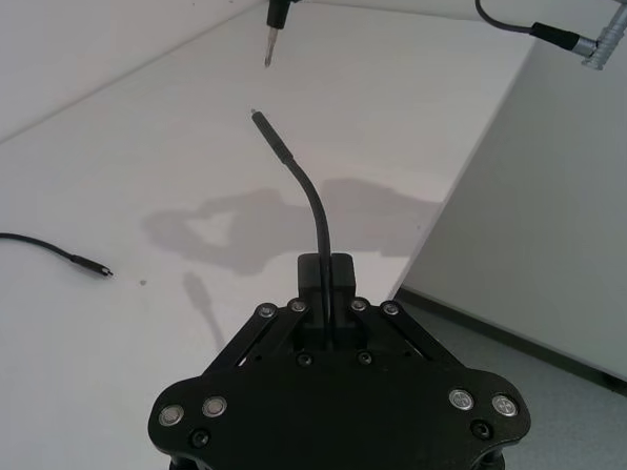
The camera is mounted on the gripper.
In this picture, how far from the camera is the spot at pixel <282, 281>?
32.6 cm
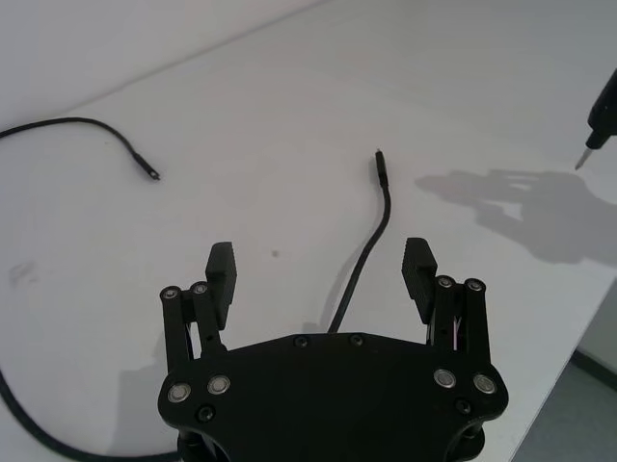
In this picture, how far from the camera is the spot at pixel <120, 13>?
44.9 cm
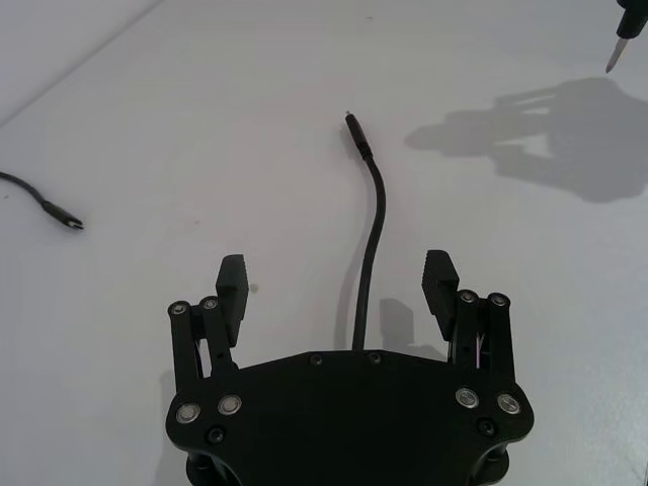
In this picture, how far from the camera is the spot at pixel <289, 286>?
26.2 cm
